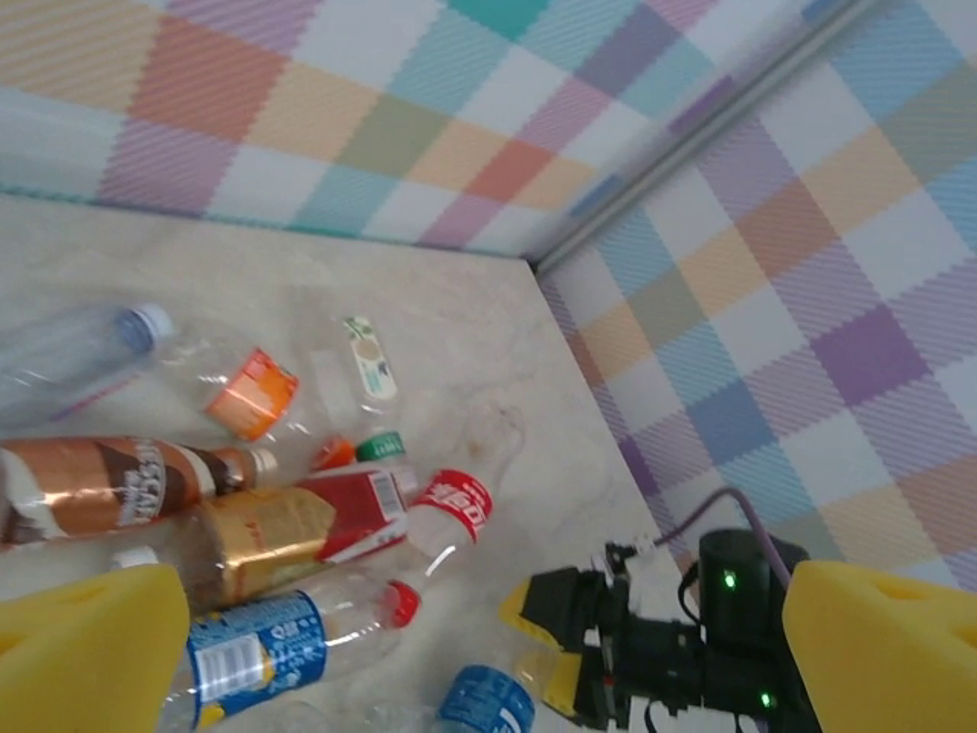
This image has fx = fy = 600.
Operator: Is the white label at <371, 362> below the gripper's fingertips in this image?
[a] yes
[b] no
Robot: [b]
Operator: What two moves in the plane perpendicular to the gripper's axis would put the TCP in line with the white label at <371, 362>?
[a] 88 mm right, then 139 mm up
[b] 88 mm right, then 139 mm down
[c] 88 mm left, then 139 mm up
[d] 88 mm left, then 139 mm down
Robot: [d]
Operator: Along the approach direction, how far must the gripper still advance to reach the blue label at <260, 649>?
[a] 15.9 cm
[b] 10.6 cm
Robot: [a]
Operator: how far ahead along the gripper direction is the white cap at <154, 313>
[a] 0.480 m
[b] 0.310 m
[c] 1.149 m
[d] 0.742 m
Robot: [b]
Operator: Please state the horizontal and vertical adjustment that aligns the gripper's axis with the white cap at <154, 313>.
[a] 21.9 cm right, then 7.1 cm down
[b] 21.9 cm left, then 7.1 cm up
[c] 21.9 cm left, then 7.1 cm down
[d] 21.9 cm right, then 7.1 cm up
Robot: [c]
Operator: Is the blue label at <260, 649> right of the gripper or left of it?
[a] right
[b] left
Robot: [b]
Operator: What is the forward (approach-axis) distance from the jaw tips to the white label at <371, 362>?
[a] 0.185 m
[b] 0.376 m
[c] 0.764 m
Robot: [b]
